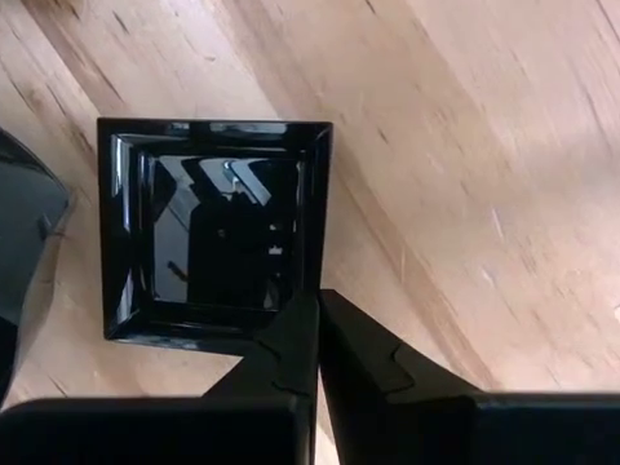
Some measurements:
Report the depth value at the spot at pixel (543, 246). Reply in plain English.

Approximately 117 mm.

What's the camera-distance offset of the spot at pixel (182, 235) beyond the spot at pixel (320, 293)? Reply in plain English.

21 mm more distance.

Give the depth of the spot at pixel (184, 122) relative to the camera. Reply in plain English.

Looks like 116 mm.

